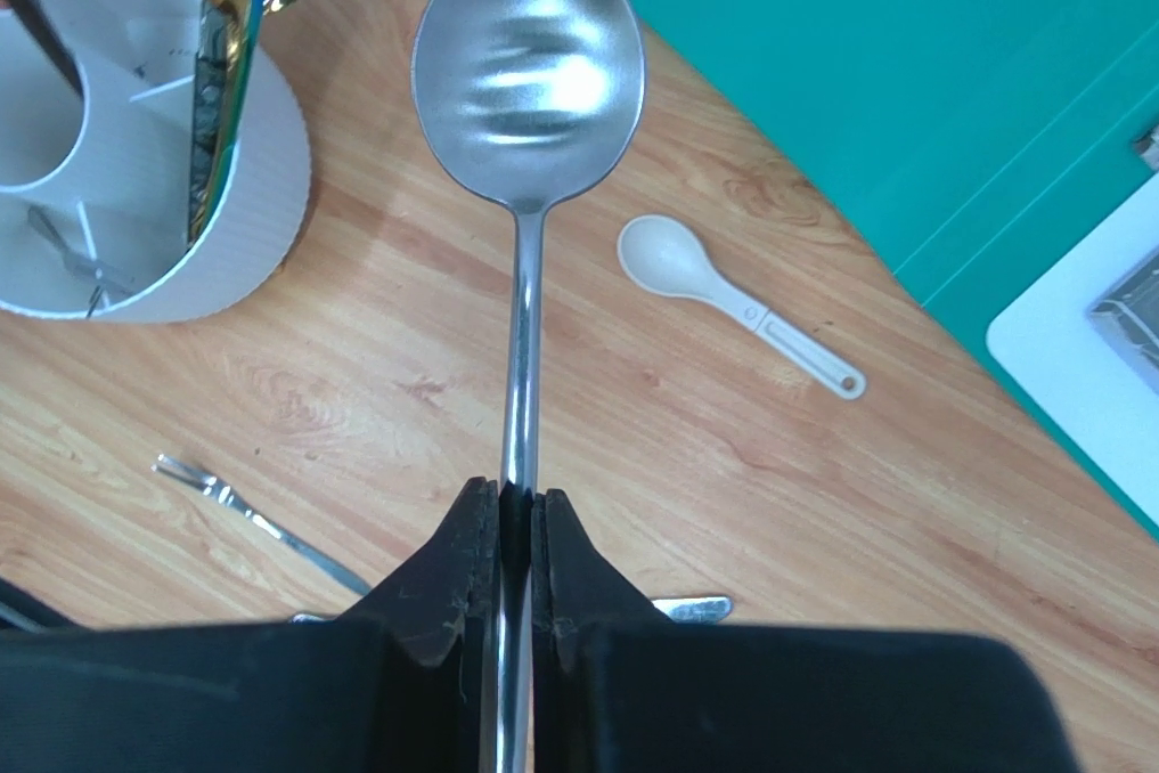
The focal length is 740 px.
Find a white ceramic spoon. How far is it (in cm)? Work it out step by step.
Location: (667, 266)
Edge pixels: (622, 231), (864, 376)
Apparent span = √((864 − 622)² + (376 − 231)²) = 282 px
Actual span ≈ 13.1 cm
Depth = focal length × actual span / apparent span = 740 × 13.1 / 282 = 34.4 cm
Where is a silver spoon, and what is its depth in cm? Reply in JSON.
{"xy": [525, 64], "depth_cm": 14.5}
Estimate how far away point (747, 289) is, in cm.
34.8
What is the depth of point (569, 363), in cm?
36.0
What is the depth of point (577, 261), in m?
0.356
